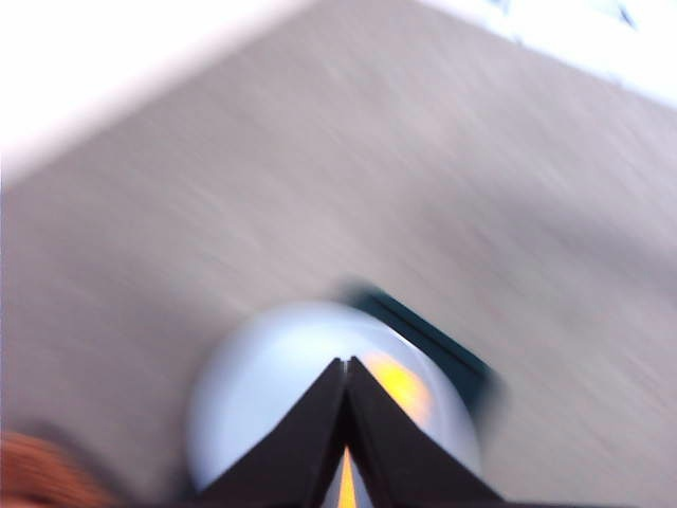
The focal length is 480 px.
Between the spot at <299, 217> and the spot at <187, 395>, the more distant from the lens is the spot at <299, 217>.
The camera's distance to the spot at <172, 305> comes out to 46.6 cm.
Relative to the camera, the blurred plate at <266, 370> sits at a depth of 42.8 cm.
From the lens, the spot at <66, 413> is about 40.3 cm away.
